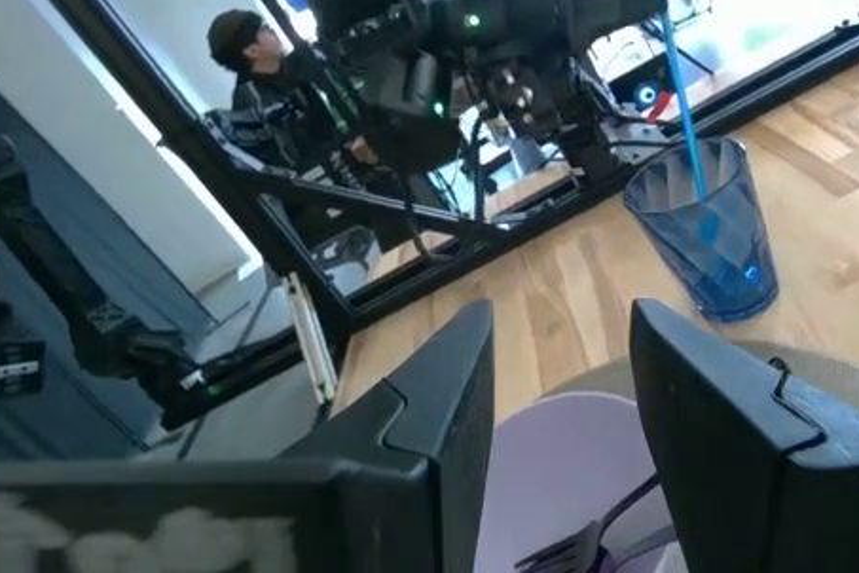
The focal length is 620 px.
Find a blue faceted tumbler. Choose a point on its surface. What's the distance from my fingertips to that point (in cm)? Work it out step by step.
Where the fingertips would meet: pixel (575, 333), depth: about 10.9 cm
Blue faceted tumbler: pixel (706, 232), depth: about 40.6 cm
Ahead = object depth - fingertip depth = 40.6 - 10.9 = 29.7 cm
Right of the fingertips: about 11.5 cm
Down from the fingertips: about -1.5 cm
Straight-line distance = sqrt(ahead^2 + right^2 + down^2) = sqrt(29.7^2 + 11.5^2 + (-1.5)^2) = 31.9 cm
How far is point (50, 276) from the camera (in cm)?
69.0
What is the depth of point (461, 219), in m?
0.71
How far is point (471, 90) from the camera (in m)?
0.45
